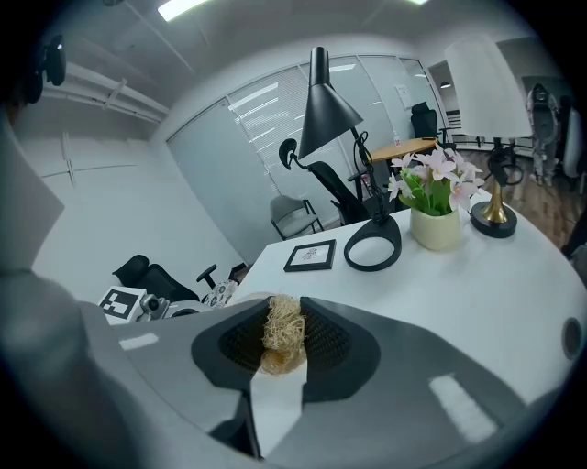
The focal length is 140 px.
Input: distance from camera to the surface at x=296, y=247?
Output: 0.487m.
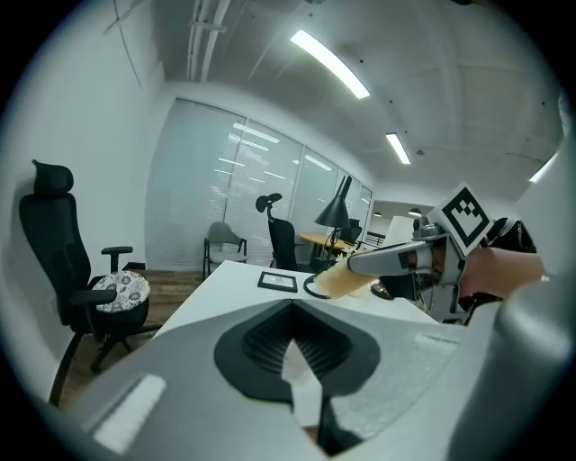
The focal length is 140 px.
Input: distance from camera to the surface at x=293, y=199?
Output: 2.368m.
